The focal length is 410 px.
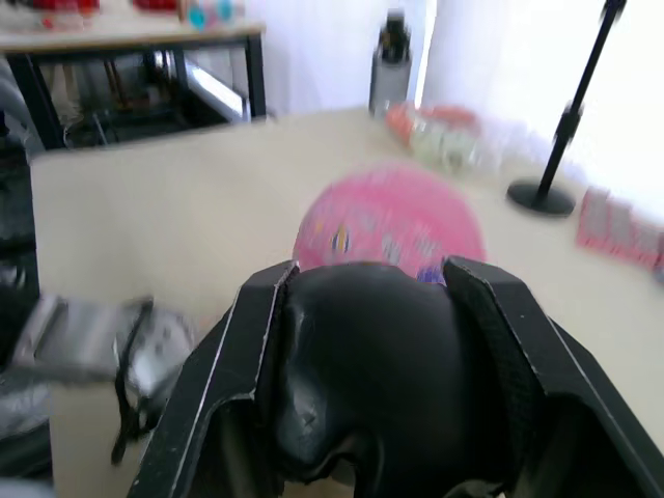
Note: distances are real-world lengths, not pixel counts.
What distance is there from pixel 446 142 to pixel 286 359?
2.196 feet

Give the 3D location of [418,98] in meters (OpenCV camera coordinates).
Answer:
(0.214, -0.375, 1.030)

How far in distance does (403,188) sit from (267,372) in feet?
0.91

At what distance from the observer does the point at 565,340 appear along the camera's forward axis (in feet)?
0.20

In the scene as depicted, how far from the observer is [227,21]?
147.3 centimetres

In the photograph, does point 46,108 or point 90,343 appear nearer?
point 90,343

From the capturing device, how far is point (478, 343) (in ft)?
0.23

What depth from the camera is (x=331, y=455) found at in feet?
0.20

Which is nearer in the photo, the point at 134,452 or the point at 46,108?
the point at 134,452

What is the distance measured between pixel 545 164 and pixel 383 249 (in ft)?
1.82

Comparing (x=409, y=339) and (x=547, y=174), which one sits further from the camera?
(x=547, y=174)

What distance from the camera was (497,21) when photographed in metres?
0.81

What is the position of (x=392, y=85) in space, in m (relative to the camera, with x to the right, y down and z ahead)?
(0.122, -0.334, 0.845)

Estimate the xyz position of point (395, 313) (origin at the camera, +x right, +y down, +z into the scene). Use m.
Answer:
(0.011, 0.012, 0.071)

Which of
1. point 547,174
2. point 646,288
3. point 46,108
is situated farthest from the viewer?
point 46,108

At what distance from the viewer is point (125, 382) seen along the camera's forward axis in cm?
27.3

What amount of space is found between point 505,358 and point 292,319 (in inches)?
1.40

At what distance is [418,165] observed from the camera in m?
0.71

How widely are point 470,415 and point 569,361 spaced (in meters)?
0.02

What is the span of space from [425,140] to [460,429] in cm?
67.9

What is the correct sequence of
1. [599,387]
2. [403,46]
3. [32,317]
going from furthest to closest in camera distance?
[403,46] > [32,317] > [599,387]

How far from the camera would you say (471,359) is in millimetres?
67

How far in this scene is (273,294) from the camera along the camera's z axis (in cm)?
7.4
